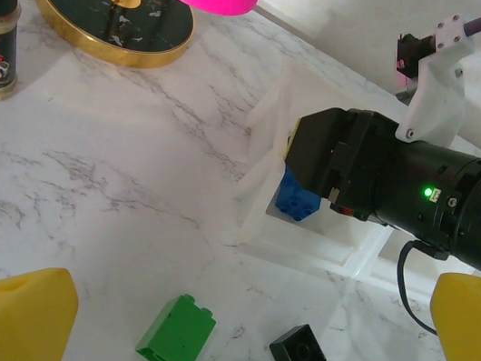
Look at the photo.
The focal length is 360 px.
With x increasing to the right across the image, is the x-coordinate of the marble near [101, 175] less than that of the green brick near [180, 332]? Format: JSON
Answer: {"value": "yes"}
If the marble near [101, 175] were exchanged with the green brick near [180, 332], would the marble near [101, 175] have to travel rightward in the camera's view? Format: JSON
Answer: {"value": "yes"}
